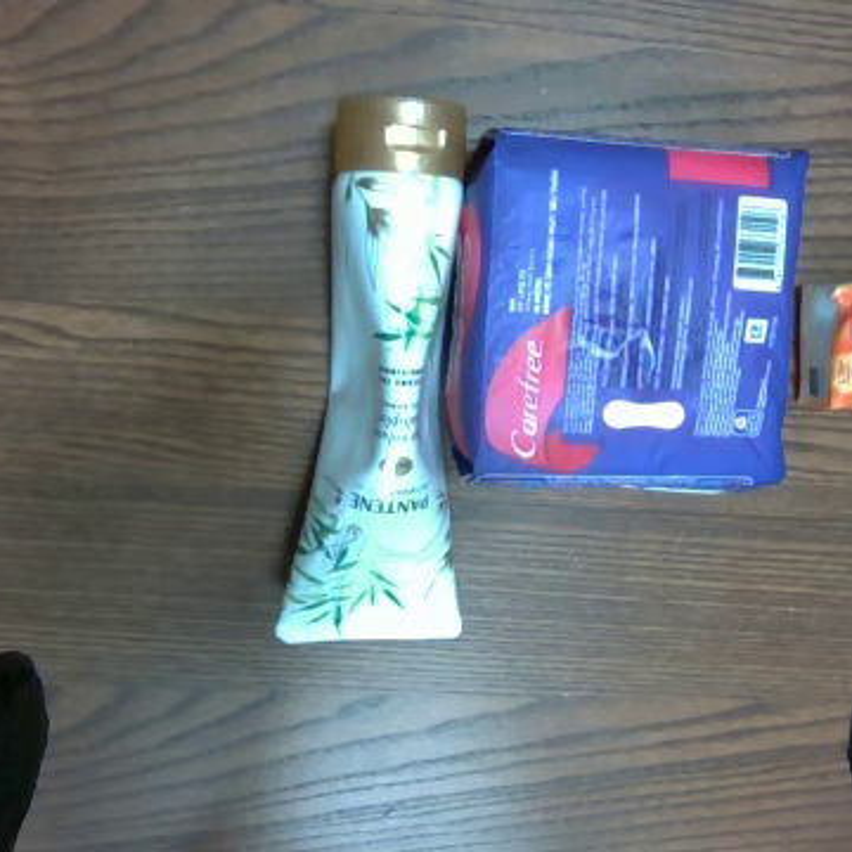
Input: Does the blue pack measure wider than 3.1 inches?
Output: Yes
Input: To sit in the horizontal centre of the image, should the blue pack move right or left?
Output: Left
